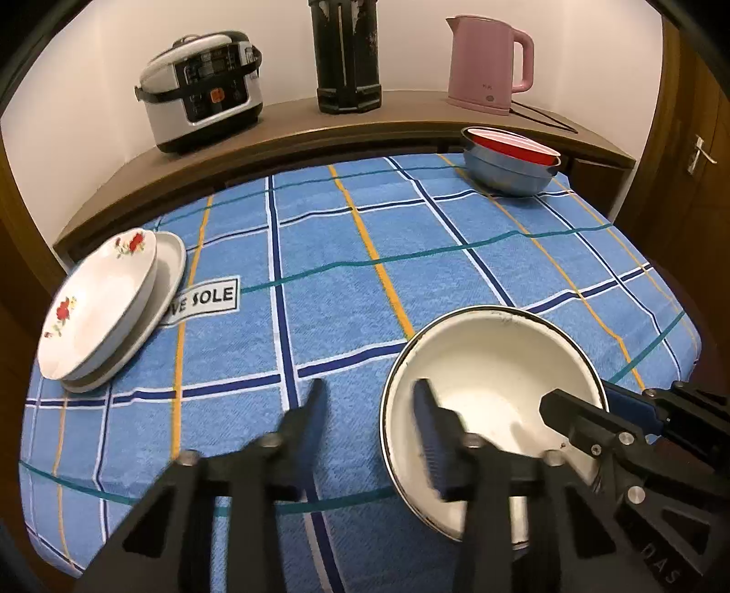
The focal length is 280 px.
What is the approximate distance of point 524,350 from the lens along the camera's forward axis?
126 mm

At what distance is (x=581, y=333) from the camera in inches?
6.49

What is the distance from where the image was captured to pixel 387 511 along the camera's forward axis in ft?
0.362

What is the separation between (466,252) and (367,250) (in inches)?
3.29

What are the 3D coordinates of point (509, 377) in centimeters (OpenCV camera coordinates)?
(7.6, 3.3, 13.4)

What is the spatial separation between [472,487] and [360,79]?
503 millimetres

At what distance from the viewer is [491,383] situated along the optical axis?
13.7 centimetres

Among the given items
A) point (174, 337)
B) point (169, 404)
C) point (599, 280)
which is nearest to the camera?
point (169, 404)

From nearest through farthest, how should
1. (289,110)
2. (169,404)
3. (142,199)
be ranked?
(169,404), (142,199), (289,110)

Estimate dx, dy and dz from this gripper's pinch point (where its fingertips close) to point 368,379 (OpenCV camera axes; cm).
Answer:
(0.1, 0.2, 2.5)

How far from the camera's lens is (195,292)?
198mm

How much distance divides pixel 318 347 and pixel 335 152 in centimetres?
31.2

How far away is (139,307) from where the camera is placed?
0.163 metres

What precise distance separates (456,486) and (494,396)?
0.274 feet

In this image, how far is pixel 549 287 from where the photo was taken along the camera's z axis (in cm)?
19.4

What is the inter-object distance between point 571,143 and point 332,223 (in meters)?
0.565

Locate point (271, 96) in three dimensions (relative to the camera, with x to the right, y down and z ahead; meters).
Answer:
(-0.243, -0.553, 0.524)

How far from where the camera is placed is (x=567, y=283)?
0.197m

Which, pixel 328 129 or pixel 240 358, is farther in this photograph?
pixel 328 129

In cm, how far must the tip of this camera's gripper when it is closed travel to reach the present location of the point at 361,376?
2.6

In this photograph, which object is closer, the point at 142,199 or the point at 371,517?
the point at 371,517

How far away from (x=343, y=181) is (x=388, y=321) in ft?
0.656

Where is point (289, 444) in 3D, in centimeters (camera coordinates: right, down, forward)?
(-2.4, 4.1, 8.0)

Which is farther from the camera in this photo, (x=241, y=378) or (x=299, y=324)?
(x=299, y=324)

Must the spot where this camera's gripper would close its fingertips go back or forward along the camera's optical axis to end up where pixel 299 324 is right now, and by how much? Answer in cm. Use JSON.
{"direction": "forward", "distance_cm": 5.0}

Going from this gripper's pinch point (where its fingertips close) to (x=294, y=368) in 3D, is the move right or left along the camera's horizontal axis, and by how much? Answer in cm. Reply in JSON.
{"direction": "left", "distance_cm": 4.3}

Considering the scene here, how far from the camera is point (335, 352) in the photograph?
16.7 centimetres
